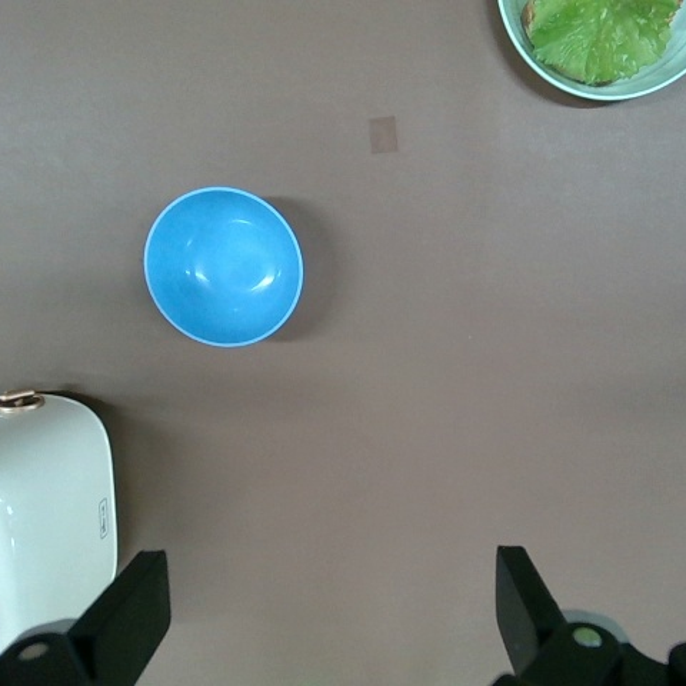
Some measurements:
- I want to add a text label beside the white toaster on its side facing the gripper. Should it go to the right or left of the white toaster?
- right
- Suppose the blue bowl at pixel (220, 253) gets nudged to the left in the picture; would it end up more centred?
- no
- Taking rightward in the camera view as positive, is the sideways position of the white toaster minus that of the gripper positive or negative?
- negative
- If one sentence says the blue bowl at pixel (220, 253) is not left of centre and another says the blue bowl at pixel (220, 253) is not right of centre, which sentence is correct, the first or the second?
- the second
